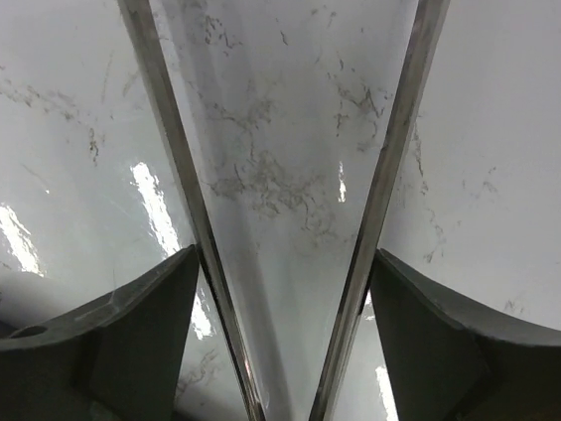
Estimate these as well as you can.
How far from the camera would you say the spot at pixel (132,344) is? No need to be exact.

8 cm

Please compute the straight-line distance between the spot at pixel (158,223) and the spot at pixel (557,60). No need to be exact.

16 cm

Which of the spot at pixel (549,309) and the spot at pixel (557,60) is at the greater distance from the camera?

the spot at pixel (549,309)

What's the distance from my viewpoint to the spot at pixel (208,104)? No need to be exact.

14 cm

